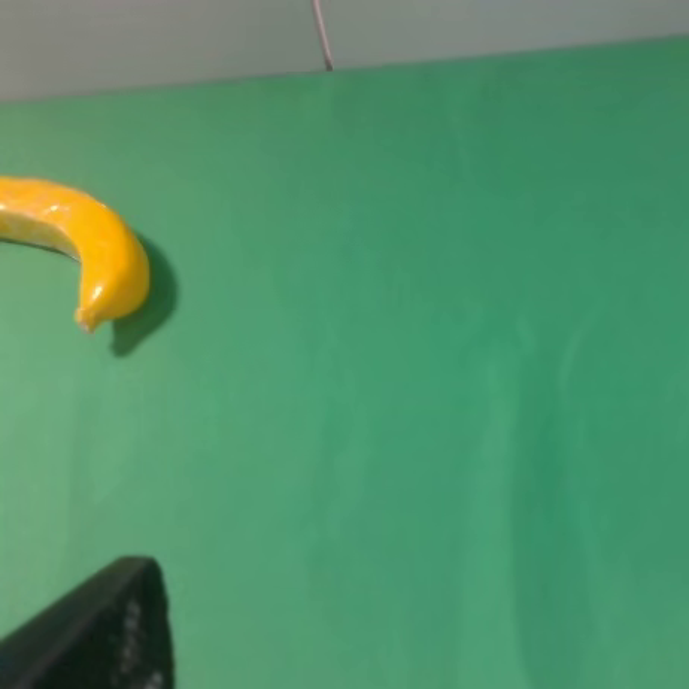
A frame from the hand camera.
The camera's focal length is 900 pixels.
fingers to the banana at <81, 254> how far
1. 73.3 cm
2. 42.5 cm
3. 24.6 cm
2
